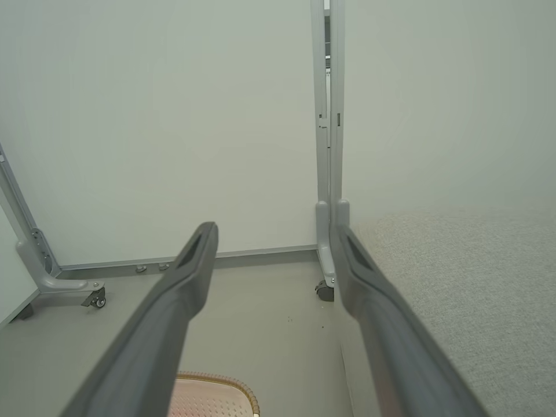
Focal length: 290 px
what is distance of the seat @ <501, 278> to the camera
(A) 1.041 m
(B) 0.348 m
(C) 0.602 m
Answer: (B) 0.348 m
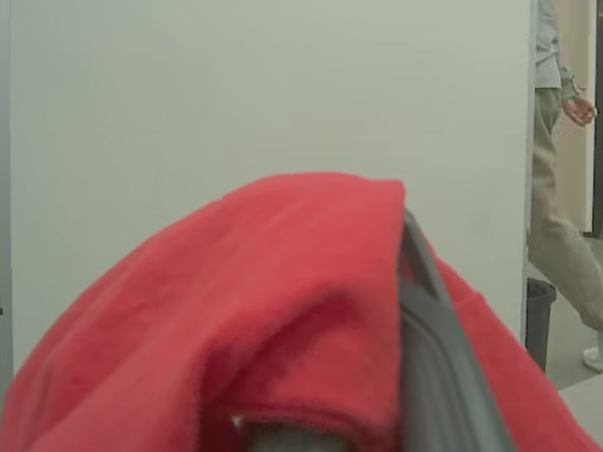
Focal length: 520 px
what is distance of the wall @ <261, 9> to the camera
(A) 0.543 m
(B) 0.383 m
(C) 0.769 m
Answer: (C) 0.769 m
